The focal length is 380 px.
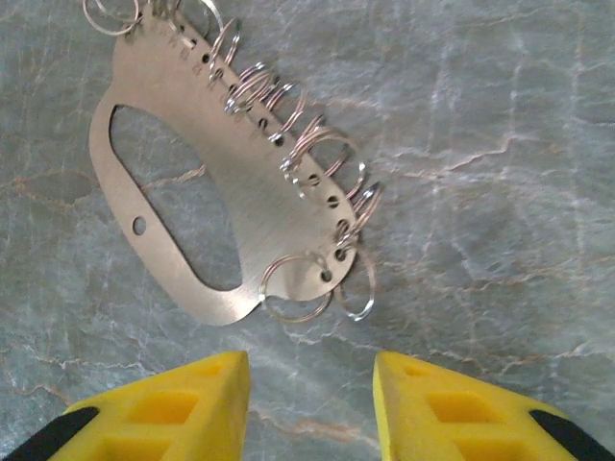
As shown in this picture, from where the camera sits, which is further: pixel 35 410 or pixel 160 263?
pixel 35 410

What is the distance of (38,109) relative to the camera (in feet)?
0.64

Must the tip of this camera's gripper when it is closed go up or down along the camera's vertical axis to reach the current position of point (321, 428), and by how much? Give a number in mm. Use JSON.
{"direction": "down", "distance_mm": 31}

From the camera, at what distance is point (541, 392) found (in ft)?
0.33

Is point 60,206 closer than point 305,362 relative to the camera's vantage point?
No

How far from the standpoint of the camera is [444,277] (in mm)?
111

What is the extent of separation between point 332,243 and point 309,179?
24mm

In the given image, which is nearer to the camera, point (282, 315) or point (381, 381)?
point (381, 381)

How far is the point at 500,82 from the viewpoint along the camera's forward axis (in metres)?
0.11

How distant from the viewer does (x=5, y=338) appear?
0.20m

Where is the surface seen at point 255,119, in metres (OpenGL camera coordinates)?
(-0.021, 0.040, -0.140)

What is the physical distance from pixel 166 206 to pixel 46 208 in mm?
80

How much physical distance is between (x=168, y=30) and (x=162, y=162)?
0.190 feet

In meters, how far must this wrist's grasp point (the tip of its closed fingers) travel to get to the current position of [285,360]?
0.04

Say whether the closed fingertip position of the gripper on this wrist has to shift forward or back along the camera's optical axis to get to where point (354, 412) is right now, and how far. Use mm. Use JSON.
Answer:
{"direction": "forward", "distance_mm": 26}

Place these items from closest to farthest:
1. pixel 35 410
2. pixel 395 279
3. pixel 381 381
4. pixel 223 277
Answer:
pixel 381 381, pixel 395 279, pixel 223 277, pixel 35 410

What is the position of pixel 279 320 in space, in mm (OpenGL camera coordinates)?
(-11, -33, -132)

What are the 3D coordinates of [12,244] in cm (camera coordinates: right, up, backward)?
(-15.9, -0.9, -19.7)

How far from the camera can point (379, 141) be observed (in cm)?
12.1

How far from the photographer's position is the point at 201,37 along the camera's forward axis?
15.3 cm

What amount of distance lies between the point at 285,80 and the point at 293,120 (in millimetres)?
16

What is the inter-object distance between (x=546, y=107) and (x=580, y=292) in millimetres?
51

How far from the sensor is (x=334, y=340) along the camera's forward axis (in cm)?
12.3

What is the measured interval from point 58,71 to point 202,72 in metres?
0.10

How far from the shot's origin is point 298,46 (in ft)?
0.44

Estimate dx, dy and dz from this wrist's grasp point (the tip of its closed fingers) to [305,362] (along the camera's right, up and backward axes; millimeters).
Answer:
(-2, -11, -34)

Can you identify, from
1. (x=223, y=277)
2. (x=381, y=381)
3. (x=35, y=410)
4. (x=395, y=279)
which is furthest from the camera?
(x=35, y=410)
